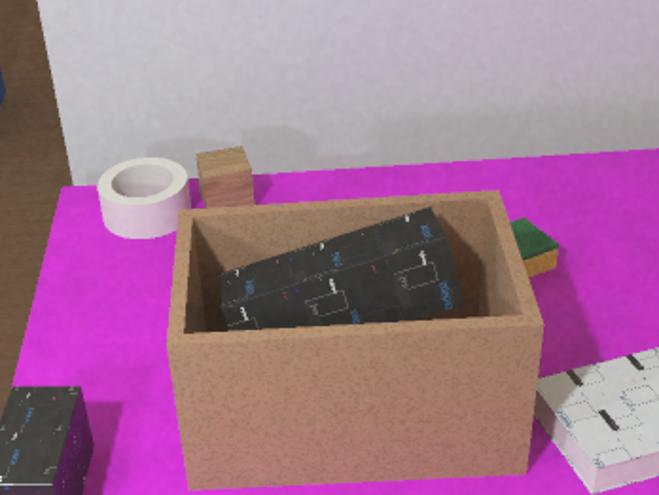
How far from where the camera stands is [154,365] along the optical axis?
1116 millimetres

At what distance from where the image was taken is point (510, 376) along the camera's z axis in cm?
91.6

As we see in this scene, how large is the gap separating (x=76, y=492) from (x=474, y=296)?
429 millimetres

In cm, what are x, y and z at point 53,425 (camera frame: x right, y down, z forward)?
(-23.9, 15.4, 93.4)

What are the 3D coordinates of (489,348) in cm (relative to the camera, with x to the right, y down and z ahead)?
(12.8, 8.1, 89.7)

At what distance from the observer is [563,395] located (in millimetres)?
1019

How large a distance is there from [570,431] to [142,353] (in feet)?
1.425

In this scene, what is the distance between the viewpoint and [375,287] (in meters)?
0.961

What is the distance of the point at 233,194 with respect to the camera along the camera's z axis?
132.6 centimetres

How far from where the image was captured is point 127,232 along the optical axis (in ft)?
4.271

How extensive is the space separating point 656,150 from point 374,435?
2.195 ft

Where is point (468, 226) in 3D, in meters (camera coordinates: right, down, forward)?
(0.130, -0.019, 1.055)

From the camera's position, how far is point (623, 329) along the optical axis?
114.5 centimetres

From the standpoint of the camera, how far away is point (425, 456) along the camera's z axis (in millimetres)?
964

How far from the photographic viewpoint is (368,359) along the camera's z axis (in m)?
0.897
